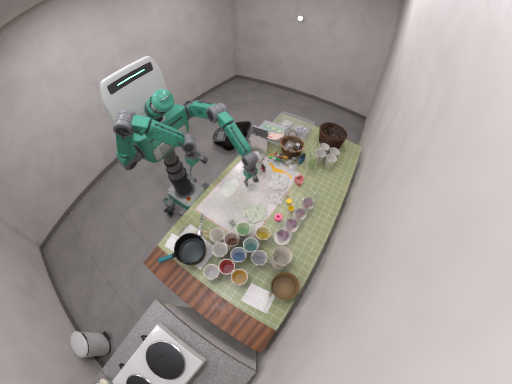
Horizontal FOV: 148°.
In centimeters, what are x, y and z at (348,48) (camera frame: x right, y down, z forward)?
(148.7, -230.6, 234.4)

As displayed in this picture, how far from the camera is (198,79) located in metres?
3.132

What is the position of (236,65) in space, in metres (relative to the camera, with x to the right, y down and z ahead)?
(-0.434, -2.813, 3.763)

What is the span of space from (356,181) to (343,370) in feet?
4.069

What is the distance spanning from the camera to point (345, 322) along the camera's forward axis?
30.9cm

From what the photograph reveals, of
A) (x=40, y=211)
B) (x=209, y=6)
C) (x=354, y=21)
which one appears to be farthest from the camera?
(x=209, y=6)

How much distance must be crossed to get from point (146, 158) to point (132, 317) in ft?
4.985

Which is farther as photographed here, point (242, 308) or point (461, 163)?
point (242, 308)

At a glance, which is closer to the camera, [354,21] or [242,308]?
[242,308]

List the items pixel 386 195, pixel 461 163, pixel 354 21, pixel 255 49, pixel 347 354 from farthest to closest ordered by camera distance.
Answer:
pixel 255 49 > pixel 354 21 > pixel 386 195 > pixel 347 354 > pixel 461 163

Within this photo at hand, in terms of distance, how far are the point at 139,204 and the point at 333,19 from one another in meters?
3.863

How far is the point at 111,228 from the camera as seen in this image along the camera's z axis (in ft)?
6.191

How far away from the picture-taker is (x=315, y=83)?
318.3cm

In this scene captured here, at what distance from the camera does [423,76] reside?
1.331 ft

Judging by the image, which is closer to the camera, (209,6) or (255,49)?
(209,6)

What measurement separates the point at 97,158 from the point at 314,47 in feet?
12.633

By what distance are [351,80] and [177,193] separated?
10.543ft

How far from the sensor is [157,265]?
3.241 feet

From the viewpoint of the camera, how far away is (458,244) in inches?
5.11

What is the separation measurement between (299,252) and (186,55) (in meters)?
3.331

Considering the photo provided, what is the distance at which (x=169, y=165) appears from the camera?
136.3cm

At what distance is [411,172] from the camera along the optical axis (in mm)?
357

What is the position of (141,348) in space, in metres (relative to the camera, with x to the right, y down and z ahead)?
(-0.502, 0.686, 0.569)
